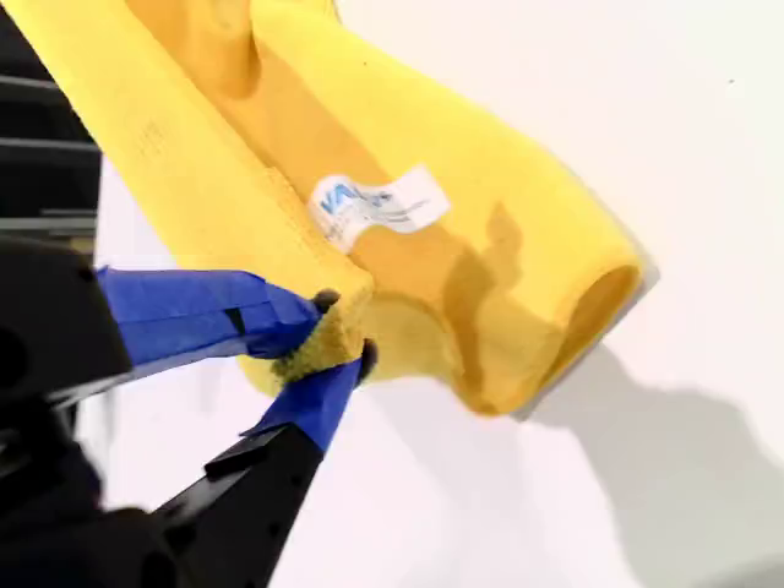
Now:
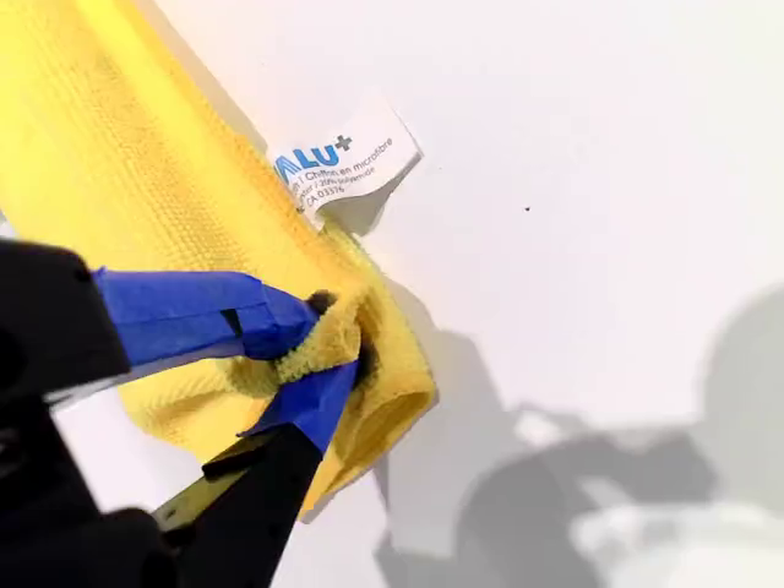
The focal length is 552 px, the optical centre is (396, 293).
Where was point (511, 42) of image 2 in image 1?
out of view
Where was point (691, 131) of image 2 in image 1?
out of view
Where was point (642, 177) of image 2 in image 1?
out of view
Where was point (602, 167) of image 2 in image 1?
out of view
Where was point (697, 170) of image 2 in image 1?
out of view
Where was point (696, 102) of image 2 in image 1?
out of view
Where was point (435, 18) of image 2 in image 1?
out of view
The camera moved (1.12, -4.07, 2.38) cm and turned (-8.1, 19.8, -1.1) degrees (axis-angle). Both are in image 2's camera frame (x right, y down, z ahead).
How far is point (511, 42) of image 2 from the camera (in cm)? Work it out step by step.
Same point in image 1: out of view, so can't triangulate
Depth by eye ≈ 13.0 cm
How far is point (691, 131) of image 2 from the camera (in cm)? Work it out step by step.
Same point in image 1: out of view, so can't triangulate
Depth by eye ≈ 11.6 cm
